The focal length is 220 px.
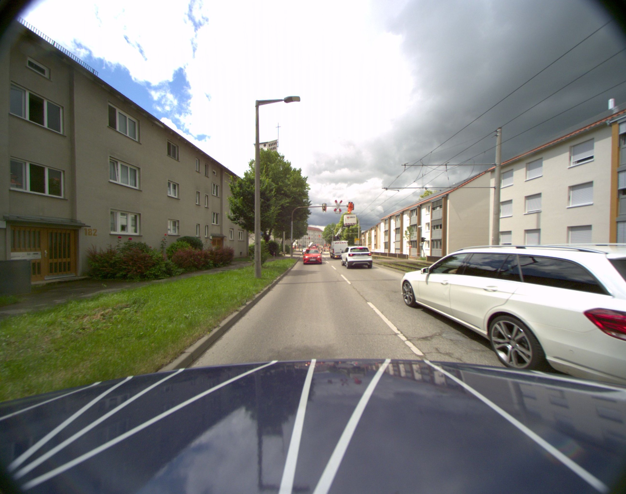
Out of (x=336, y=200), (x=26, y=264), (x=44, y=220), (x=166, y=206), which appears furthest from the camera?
(x=336, y=200)

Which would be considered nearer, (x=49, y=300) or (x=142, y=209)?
(x=49, y=300)

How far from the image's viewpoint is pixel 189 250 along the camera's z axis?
13.1 meters

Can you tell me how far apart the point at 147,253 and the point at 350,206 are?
57.8 feet

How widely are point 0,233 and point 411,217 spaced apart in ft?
134

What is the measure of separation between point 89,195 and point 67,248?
96.8 inches

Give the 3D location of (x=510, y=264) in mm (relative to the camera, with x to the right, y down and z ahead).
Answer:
(2598, 203, 2905)

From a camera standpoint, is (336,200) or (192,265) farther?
(336,200)

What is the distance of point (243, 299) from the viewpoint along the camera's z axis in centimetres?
615

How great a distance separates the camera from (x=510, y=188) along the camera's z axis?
18.8 metres

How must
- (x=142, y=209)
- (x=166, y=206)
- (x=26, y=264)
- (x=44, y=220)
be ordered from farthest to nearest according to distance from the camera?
1. (x=166, y=206)
2. (x=142, y=209)
3. (x=44, y=220)
4. (x=26, y=264)

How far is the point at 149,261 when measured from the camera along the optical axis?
32.3 feet

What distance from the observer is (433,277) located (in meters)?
4.46

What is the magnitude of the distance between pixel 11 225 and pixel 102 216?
314 centimetres

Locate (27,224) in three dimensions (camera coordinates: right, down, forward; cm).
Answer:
(-1003, -86, 768)

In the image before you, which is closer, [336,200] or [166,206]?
[166,206]

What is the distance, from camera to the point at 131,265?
30.9 ft

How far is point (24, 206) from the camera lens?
801 cm

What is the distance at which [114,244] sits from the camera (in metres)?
11.0

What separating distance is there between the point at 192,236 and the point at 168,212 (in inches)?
113

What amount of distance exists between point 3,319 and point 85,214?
649cm

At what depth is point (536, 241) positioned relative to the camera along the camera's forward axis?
16.7 m

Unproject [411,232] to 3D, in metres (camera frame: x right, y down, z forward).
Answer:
(14.53, -2.56, 32.80)
